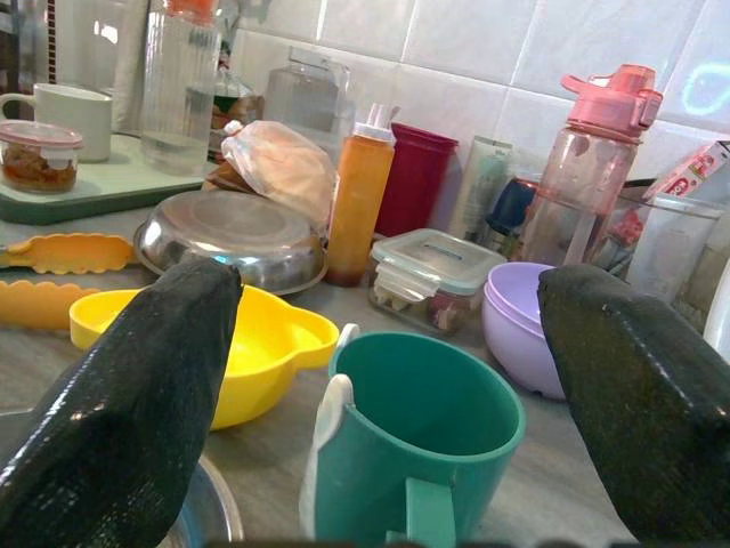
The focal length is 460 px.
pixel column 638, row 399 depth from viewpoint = 65 mm
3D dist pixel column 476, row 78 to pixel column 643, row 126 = 316 mm
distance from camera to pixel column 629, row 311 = 69 mm
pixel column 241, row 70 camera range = 915 mm
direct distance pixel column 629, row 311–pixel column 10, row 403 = 298 mm
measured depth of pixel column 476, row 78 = 685 mm
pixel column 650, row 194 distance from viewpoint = 519 mm
